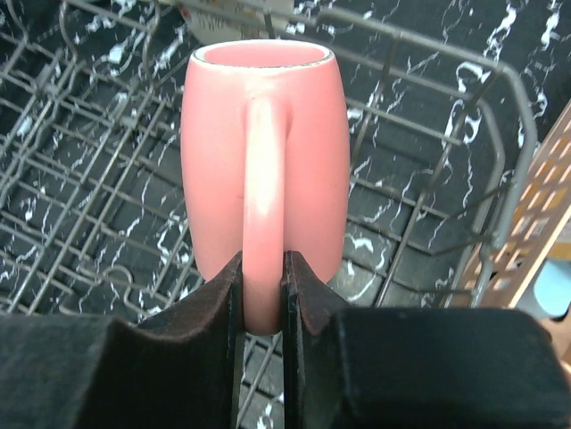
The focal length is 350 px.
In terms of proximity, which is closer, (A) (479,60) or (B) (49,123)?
(A) (479,60)

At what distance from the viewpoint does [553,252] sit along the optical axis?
0.202m

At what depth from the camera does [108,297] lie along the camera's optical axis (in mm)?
278

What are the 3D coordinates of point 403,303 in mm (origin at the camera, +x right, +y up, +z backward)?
(86, -62, -255)

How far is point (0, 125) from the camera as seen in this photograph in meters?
0.321

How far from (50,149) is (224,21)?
0.626ft

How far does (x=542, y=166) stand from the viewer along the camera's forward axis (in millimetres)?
246

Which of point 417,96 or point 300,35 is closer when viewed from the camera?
point 417,96

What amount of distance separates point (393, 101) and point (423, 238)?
4.53 inches

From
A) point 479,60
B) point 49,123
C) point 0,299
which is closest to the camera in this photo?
point 479,60

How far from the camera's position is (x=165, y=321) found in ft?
0.242

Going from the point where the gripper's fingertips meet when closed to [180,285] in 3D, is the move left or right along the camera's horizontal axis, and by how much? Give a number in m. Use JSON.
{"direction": "left", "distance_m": 0.073}

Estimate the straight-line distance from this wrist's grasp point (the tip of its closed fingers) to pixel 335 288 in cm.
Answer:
12.6

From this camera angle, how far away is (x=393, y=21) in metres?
0.304

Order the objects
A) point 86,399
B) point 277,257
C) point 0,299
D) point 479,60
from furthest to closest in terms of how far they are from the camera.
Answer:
point 0,299
point 479,60
point 277,257
point 86,399

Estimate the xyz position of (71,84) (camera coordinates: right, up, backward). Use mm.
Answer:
(-198, 123, -321)

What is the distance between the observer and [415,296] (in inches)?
10.07

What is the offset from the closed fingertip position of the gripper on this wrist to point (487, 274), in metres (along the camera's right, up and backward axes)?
(0.111, -0.012, -0.029)

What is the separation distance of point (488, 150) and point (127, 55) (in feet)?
1.067

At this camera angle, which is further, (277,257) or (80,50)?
(80,50)

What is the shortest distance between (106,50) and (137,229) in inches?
6.98

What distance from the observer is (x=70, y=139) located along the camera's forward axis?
1.019ft

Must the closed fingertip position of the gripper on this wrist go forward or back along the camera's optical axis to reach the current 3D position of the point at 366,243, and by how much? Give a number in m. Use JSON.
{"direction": "forward", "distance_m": 0.117}

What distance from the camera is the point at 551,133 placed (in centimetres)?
26.5

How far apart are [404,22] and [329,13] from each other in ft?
0.443

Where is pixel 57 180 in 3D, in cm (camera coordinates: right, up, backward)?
(-20.0, 3.2, -30.3)

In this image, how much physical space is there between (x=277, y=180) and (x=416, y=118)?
0.699 feet
